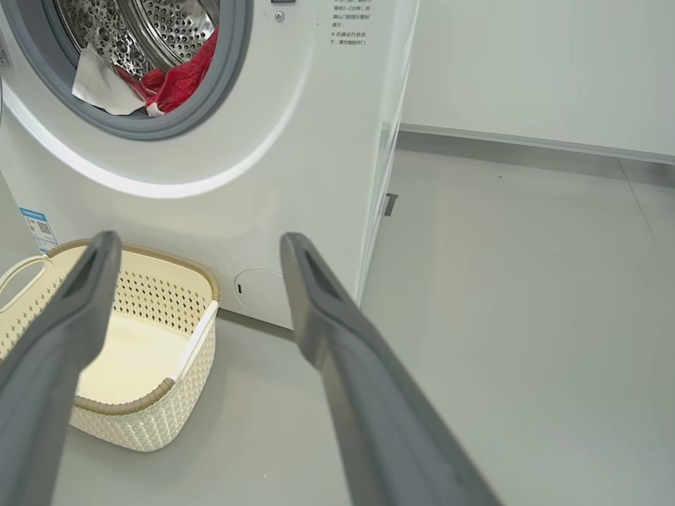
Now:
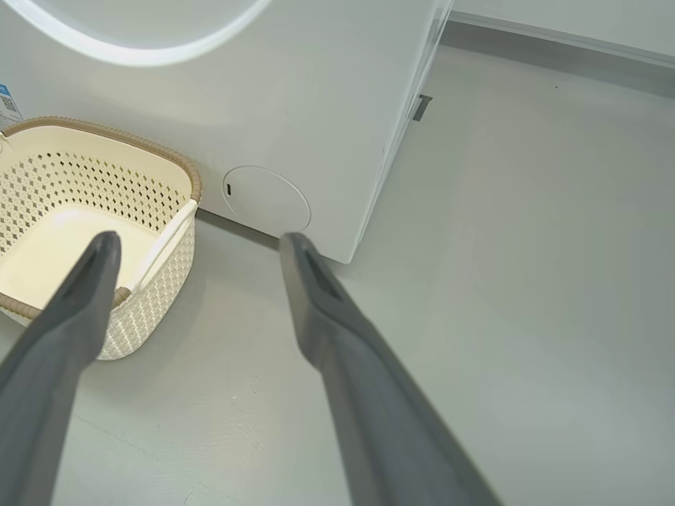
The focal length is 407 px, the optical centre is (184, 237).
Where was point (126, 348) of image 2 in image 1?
[166, 437]
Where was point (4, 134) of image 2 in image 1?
[48, 256]
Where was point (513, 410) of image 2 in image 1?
[508, 468]
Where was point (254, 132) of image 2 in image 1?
[260, 246]
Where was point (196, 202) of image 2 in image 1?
[217, 302]
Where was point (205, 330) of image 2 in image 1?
[234, 417]
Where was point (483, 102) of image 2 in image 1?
[444, 202]
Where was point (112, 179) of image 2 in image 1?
[142, 287]
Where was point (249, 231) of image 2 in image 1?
[261, 325]
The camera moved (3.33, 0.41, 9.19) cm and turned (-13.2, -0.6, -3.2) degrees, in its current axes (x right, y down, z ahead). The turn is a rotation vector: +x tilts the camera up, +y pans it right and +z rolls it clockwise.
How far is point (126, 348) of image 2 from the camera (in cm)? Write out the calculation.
Same point in image 1: (166, 437)
Lens distortion: small
Without the rotation = (166, 437) rotated by (13.2, 0.6, 3.2) degrees = (164, 330)
Disparity in x = 164 - 126 = 38 px
Pixels from centre = 164 - 184 = -20 px
Depth = (focal length · move right - pixels from centre · move ahead) / disparity = (407 · 3.33 - (-20) · 9.19) / 38 = (1355.31 - (-183.8)) / 38 = 1539.11 / 38 = 40.5 cm
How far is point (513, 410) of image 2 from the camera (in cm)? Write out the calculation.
Same point in image 1: (508, 468)
Lens distortion: too large to triangulate
Depth ≈ 34.2 cm
